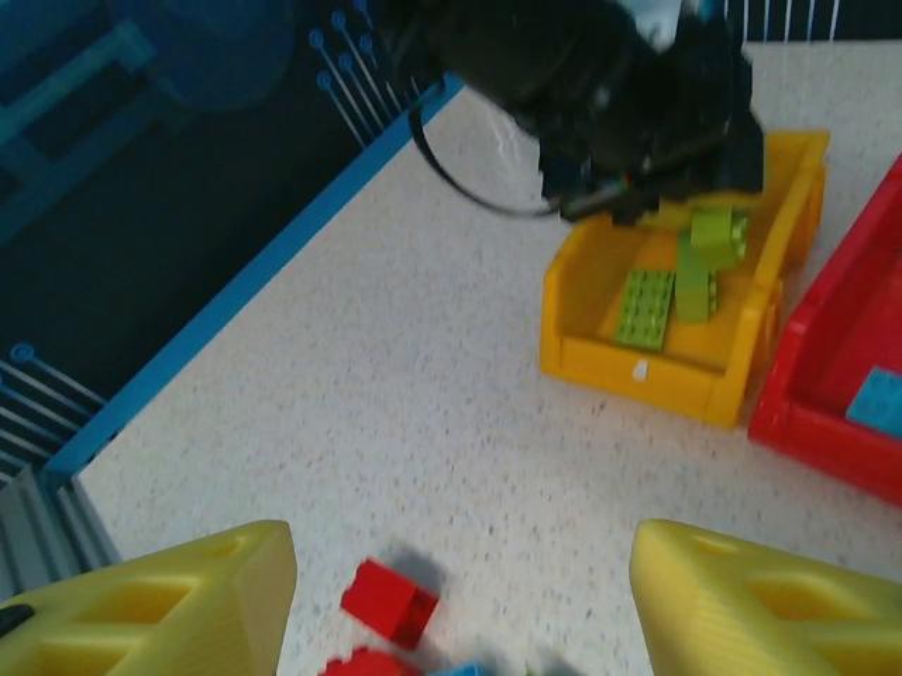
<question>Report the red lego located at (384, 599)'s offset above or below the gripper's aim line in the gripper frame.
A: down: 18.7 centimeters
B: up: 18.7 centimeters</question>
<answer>A</answer>
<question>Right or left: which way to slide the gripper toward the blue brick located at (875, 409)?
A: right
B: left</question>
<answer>A</answer>
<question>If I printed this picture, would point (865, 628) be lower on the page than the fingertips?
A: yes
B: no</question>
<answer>A</answer>
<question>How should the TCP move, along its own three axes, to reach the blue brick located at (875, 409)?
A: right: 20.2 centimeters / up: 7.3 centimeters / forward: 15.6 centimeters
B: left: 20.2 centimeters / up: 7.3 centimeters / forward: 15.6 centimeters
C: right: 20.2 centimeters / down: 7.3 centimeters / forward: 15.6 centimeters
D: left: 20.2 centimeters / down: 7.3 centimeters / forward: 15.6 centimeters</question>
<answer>C</answer>
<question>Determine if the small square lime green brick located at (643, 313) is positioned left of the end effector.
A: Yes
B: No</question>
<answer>B</answer>
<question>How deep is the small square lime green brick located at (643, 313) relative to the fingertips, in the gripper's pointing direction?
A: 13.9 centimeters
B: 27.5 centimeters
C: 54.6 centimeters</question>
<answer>B</answer>
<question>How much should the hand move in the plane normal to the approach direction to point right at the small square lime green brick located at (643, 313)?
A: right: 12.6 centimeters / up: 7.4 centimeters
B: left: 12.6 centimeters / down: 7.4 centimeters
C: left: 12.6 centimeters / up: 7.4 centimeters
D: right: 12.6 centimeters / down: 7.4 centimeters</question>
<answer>D</answer>
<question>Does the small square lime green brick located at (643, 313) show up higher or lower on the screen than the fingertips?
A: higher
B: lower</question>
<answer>A</answer>
